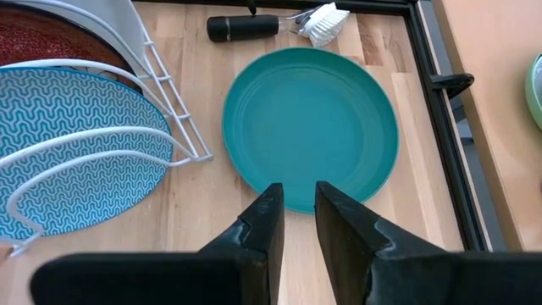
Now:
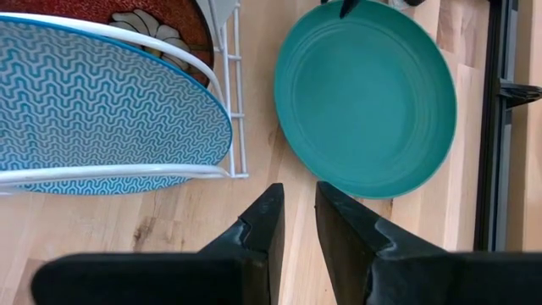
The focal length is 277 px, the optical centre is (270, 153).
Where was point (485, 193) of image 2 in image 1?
[453, 179]
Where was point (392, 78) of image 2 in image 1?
[332, 103]
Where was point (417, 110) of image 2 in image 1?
[362, 123]
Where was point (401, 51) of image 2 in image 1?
[333, 79]
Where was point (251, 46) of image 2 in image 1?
[204, 112]
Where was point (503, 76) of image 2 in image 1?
[433, 73]
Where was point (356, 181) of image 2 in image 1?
hidden
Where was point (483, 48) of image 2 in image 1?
[409, 54]
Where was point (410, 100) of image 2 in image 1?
[354, 116]
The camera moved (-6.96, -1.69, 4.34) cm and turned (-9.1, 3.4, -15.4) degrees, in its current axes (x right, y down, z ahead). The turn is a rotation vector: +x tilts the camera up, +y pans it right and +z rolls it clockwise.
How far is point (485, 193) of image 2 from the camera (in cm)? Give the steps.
In image 1: (453, 179)
Lens distortion: small
Without the rotation = (453, 179) rotated by (9.1, -3.4, 15.4) degrees = (421, 178)
Parallax in x = 421 - 485 = -64 px
Pixels from centre = 421 - 270 = 151 px
Depth = (focal length · move right - pixels from centre · move ahead) / parallax = (277 · (-6.96) - 151 · 4.34) / (-64) = (-1927.92 - 655.34) / (-64) = -2583.26 / (-64) = 40.4 cm
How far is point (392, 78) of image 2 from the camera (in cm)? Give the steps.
In image 1: (332, 103)
Lens distortion: small
Without the rotation = (332, 103) rotated by (9.1, -3.4, 15.4) degrees = (334, 74)
Parallax in x = 334 - 392 = -58 px
Pixels from centre = 334 - 270 = 64 px
Depth = (focal length · move right - pixels from centre · move ahead) / parallax = (277 · (-6.96) - 64 · 4.34) / (-58) = (-1927.92 - 277.76) / (-58) = -2205.68 / (-58) = 38.0 cm
